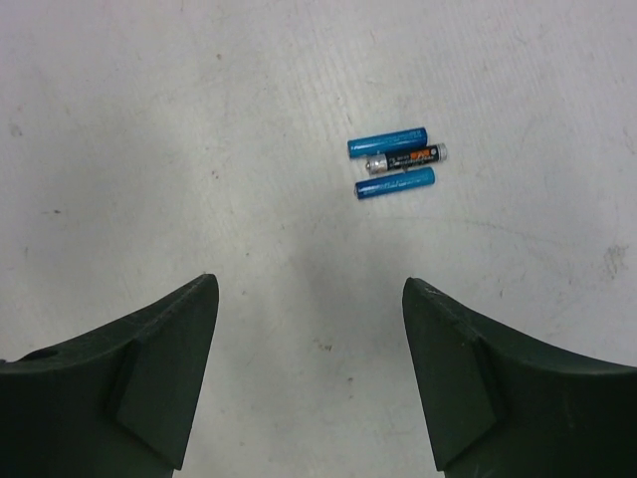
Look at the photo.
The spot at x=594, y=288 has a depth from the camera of 222 mm.
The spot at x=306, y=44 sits 217 mm from the camera.
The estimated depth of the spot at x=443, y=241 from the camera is 224 mm.
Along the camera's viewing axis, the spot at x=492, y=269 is 224 mm out.
